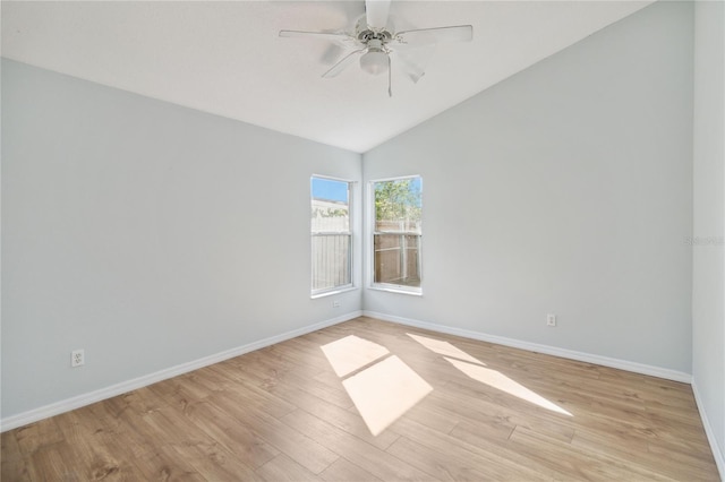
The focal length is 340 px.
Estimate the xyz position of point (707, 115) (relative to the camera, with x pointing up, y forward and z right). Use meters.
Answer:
(0.84, 2.25, 2.31)

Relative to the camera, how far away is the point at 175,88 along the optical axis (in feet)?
8.98

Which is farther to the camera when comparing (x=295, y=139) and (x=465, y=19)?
(x=295, y=139)

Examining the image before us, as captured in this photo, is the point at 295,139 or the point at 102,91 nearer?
the point at 102,91

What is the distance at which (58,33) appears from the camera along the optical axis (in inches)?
79.7

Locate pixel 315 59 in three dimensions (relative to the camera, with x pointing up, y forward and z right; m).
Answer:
(1.46, 2.69, -0.38)

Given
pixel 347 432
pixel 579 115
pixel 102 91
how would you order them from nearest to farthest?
1. pixel 347 432
2. pixel 102 91
3. pixel 579 115

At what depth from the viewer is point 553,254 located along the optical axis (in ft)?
11.2

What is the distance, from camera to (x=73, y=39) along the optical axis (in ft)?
6.84

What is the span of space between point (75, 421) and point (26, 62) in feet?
7.98

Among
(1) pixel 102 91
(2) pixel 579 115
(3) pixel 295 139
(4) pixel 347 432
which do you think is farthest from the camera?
(3) pixel 295 139

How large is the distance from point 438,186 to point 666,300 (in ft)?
7.92

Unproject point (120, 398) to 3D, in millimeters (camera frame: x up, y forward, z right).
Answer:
(-1217, 2588, -1862)

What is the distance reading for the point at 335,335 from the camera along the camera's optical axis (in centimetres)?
411

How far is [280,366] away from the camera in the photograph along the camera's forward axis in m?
3.21

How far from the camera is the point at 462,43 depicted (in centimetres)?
284

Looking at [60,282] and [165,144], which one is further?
[165,144]

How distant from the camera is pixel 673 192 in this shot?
9.27ft

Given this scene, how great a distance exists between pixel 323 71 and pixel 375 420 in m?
2.78

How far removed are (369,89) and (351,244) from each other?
229cm

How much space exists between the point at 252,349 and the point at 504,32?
3842 mm

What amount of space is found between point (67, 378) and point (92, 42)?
2.31 m

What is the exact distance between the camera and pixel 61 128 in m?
2.38
